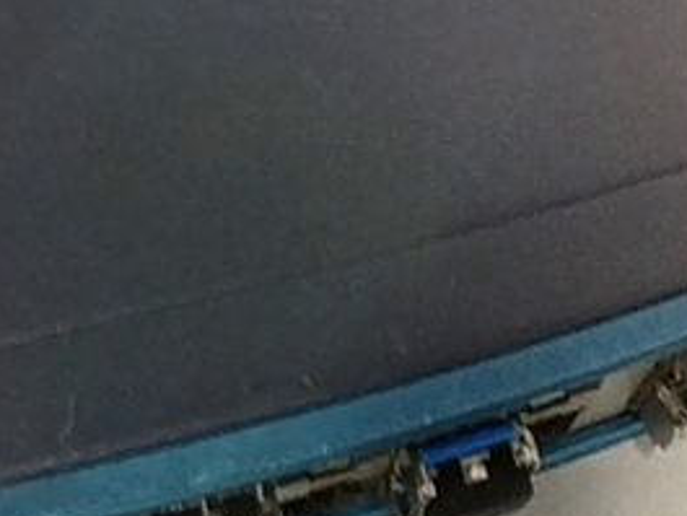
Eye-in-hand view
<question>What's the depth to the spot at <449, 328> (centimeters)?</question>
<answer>Looks like 9.6 cm.</answer>
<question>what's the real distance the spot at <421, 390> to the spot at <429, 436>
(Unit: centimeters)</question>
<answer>Looks like 0.6 cm.</answer>
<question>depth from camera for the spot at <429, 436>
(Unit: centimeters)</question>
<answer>Estimated at 9.5 cm.</answer>
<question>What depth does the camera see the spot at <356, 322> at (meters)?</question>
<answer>Approximately 0.096 m.</answer>
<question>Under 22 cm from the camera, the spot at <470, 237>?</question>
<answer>Yes</answer>
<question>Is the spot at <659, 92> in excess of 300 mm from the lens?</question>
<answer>No</answer>
